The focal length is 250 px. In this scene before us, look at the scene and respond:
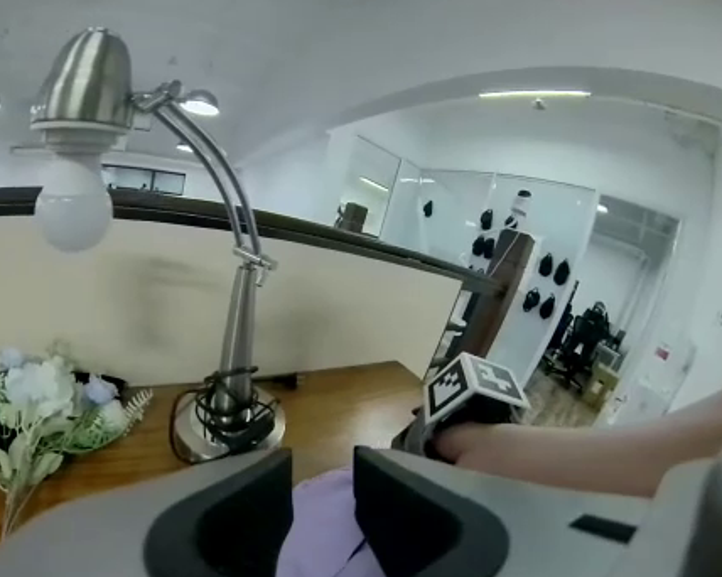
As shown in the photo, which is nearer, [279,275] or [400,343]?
[279,275]

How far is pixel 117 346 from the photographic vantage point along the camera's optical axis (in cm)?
25.5

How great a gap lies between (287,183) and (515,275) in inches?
133.56

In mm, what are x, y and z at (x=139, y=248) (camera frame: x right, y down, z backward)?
(-280, -61, -255)

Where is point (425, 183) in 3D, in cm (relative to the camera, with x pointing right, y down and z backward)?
(103.2, -165.4, -394.9)

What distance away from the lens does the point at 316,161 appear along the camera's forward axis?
3.15m

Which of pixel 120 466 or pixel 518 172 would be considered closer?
pixel 120 466

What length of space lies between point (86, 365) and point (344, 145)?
11.349 ft

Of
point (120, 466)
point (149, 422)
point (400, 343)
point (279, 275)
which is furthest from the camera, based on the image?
point (400, 343)

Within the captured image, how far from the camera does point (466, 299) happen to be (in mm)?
1127

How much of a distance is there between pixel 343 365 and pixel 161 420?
0.38m

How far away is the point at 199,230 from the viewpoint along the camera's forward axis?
0.30 metres

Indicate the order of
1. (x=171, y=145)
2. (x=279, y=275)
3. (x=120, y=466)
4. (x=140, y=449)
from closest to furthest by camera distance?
(x=120, y=466) → (x=140, y=449) → (x=279, y=275) → (x=171, y=145)

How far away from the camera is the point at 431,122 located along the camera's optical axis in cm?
360.9

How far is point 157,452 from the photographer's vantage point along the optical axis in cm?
20.5

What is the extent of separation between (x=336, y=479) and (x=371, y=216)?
12.439 ft

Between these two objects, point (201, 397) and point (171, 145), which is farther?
point (171, 145)

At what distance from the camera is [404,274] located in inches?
23.22

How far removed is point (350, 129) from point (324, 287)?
3306 millimetres

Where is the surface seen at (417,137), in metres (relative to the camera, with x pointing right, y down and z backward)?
(0.888, -2.272, -3.661)

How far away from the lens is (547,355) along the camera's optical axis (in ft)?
12.03

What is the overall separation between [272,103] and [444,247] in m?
3.17

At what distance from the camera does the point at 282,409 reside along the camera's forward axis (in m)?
0.36
